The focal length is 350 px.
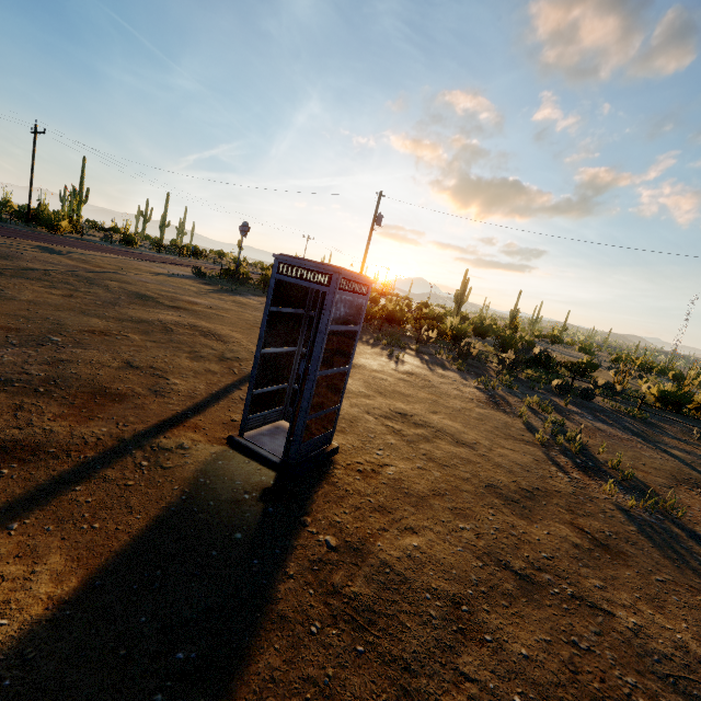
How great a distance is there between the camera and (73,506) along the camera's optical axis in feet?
10.6

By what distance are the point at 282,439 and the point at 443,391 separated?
7231 millimetres

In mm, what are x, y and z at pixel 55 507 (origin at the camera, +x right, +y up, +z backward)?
(-2673, -1423, -3174)

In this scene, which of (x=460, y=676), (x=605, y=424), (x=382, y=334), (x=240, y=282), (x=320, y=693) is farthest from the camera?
(x=240, y=282)

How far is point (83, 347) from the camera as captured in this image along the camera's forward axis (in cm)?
719

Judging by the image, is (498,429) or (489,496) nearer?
(489,496)

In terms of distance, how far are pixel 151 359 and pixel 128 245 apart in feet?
122

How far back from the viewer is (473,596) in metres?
3.34

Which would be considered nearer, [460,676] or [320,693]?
[320,693]

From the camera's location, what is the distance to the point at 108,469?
151 inches

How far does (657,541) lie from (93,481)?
25.0 ft

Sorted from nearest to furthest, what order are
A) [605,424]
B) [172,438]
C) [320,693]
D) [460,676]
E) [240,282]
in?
[320,693] → [460,676] → [172,438] → [605,424] → [240,282]

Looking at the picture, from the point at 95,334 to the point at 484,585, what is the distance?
29.5 feet

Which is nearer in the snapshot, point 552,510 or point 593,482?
point 552,510

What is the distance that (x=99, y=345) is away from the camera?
295 inches

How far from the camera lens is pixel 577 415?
1254 centimetres

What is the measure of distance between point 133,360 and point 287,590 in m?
5.94

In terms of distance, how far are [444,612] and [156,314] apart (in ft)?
37.2

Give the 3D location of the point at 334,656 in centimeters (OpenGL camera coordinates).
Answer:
(-11, -219, -251)

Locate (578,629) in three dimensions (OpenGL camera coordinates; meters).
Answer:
(2.15, -2.63, -3.30)

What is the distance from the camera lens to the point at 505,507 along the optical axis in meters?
5.16

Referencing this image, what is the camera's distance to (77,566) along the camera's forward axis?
2.69 m

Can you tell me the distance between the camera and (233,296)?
65.1ft
